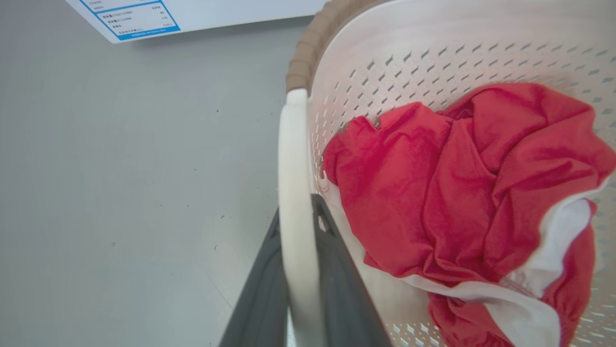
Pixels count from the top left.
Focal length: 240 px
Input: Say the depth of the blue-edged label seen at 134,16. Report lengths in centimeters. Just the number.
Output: 24.1
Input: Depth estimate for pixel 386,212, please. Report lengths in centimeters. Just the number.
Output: 20.8
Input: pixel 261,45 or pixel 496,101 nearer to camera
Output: pixel 496,101
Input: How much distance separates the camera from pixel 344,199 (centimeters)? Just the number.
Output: 22.2
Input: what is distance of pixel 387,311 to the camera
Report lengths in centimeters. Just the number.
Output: 20.2
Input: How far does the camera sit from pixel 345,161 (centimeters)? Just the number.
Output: 22.4
